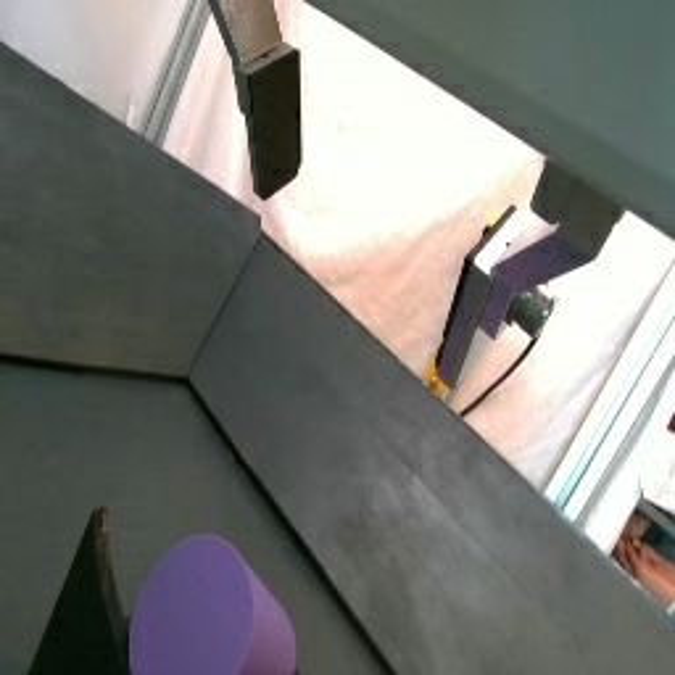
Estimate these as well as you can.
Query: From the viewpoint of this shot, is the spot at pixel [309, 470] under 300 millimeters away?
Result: No.
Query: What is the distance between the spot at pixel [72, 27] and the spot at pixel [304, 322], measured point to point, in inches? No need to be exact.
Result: About 29 inches.
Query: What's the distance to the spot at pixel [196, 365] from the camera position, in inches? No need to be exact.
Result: About 19 inches.
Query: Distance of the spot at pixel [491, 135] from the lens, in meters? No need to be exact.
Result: About 0.55 meters.
